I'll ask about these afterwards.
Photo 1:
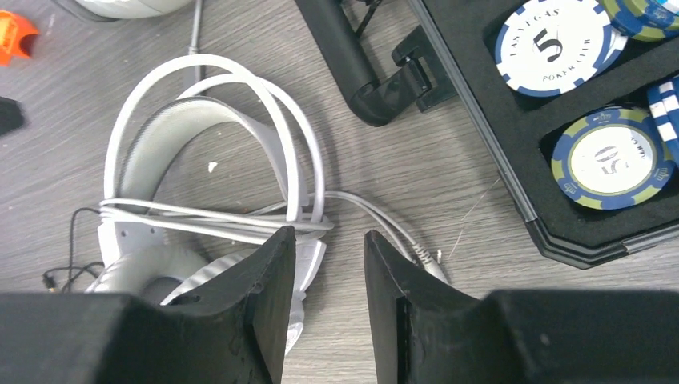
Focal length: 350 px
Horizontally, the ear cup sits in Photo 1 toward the left.
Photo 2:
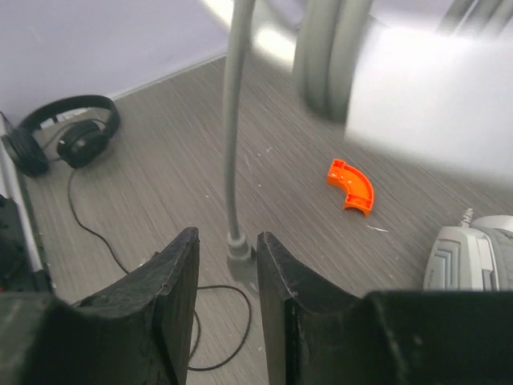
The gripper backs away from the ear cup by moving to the right.
